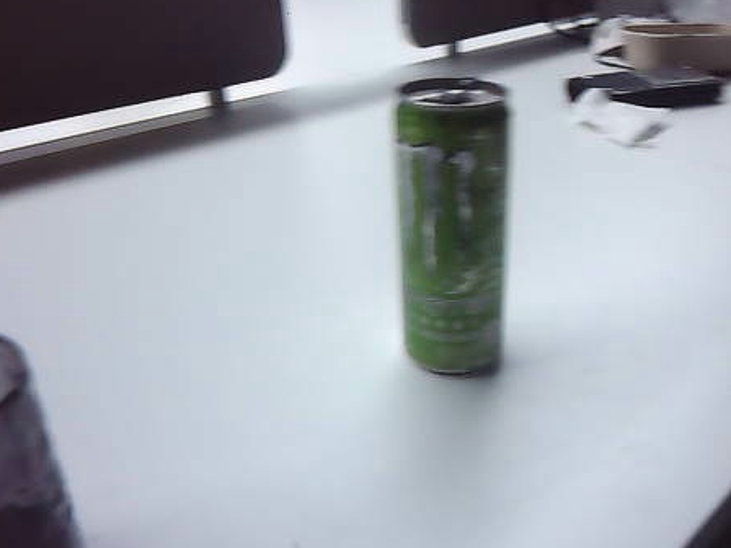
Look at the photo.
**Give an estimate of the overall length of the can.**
15.1 centimeters

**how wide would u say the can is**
5.1 centimeters

